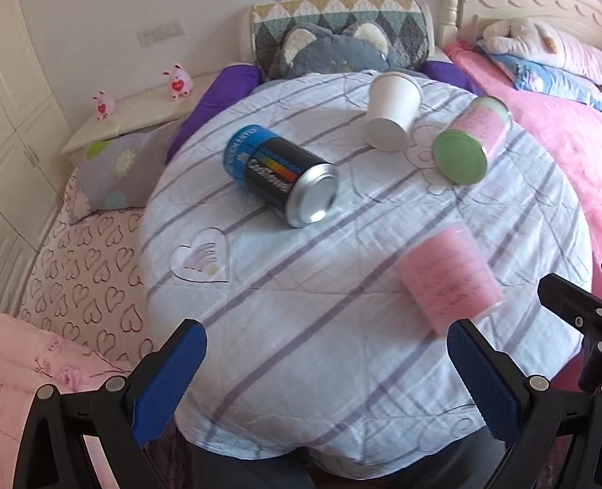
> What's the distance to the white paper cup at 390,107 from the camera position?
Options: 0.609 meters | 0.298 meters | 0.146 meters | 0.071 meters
0.298 meters
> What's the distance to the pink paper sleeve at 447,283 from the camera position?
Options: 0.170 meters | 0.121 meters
0.170 meters
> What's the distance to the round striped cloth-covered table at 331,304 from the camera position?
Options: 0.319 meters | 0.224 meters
0.224 meters
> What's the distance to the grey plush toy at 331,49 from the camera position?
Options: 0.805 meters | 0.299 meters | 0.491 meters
0.805 meters
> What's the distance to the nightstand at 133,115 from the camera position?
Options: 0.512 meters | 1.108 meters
1.108 meters
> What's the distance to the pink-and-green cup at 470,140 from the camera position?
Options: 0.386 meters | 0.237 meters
0.237 meters
